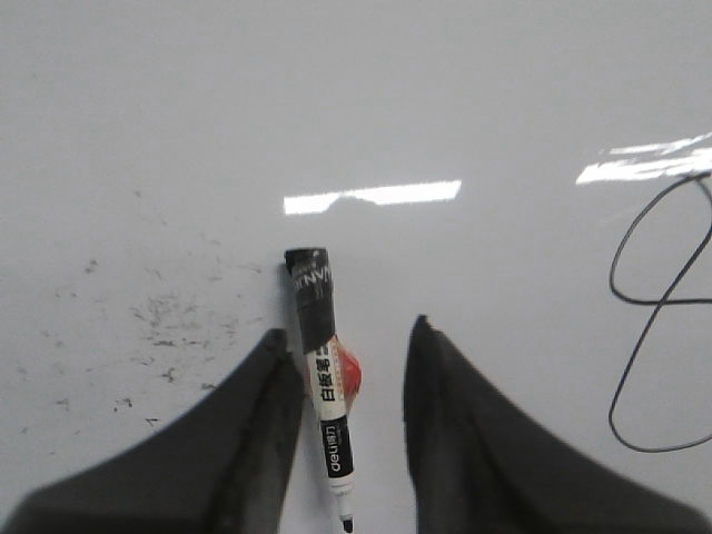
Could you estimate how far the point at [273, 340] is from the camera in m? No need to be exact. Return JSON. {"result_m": 0.12}
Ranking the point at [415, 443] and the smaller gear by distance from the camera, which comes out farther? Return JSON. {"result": null}
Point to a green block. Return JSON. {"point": null}
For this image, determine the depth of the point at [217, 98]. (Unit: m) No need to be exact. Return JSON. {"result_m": 0.28}
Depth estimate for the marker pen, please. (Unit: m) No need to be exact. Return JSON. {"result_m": 0.27}
